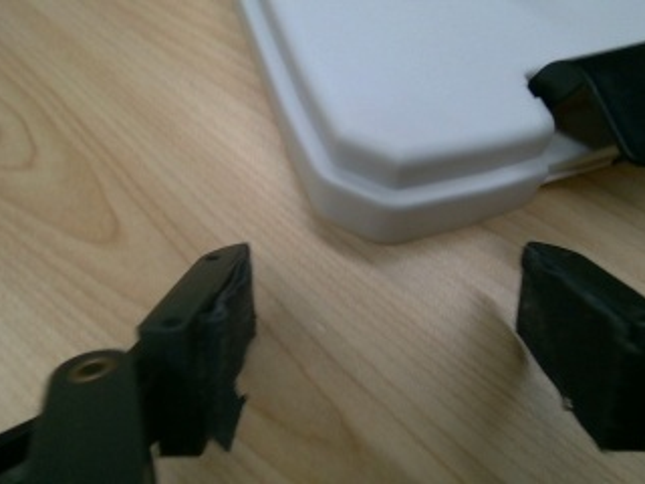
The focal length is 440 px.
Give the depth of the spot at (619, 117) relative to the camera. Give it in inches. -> 3.4 inches.
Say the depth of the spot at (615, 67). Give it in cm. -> 8.8 centimeters.
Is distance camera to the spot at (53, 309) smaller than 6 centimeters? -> No.
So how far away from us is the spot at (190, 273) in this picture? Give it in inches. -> 3.2 inches.
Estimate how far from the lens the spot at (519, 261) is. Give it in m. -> 0.115 meters.
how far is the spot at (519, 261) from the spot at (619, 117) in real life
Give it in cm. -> 4.3 centimeters.
